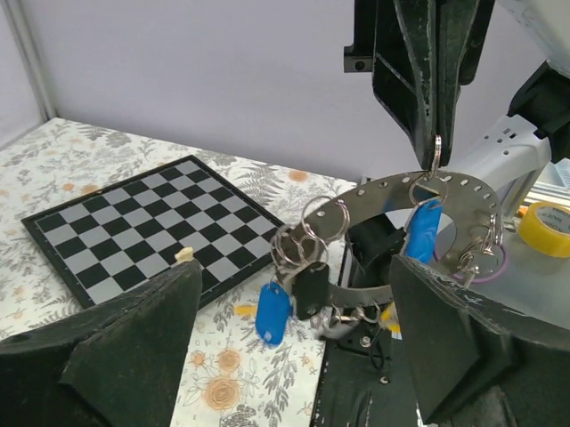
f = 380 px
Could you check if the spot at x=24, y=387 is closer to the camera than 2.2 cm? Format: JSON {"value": false}
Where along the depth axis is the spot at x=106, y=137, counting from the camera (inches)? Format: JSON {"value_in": 33.6}
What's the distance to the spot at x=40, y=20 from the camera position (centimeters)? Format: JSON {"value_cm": 77.7}
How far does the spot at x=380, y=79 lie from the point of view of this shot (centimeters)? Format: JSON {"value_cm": 22.2}
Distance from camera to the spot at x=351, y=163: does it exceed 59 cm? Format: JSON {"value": true}
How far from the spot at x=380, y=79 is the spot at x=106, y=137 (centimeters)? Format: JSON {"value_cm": 77.7}
